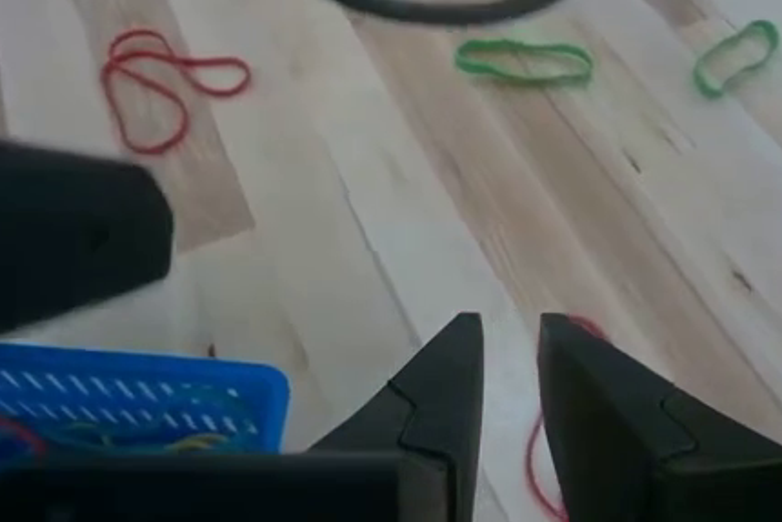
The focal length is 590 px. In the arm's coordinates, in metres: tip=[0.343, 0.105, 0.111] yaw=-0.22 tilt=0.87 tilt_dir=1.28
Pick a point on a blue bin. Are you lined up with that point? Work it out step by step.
Blue bin: pixel (168, 395)
Going straight down, the gripper lands at: (456, 451)
Error right in the image ≈ -0.095 m
Error up in the image ≈ 0.009 m
Image right, in the arm's axes = (cos(yaw), sin(yaw)) = (cos(-0.22), sin(-0.22)) = (0.976, -0.218)
Image up, in the arm's axes = (-sin(yaw), cos(yaw)) = (0.218, 0.976)
Move = error right × image right + error up × image up = -0.095 × (0.976, -0.218) + 0.009 × (0.218, 0.976) = (-0.091, 0.029) m
Goal = tip + move = (0.343, 0.105) + (-0.091, 0.029) = (0.252, 0.134) m
Distance to move = √((-0.091)² + 0.029²) = 0.096 m
Lined up (within 0.02 m)? 0.096 ≥ 0.02, so no
